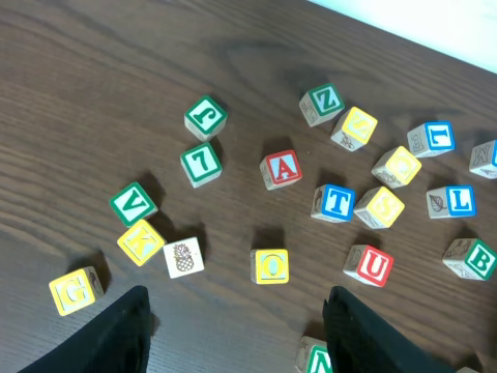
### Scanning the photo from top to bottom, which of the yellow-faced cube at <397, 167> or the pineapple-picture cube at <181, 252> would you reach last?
the pineapple-picture cube

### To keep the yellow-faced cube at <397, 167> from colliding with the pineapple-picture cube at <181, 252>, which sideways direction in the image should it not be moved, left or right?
left

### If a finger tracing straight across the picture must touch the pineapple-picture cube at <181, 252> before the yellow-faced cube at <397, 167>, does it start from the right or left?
left

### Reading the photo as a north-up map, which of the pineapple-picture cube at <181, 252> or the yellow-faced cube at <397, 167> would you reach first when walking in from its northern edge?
the yellow-faced cube

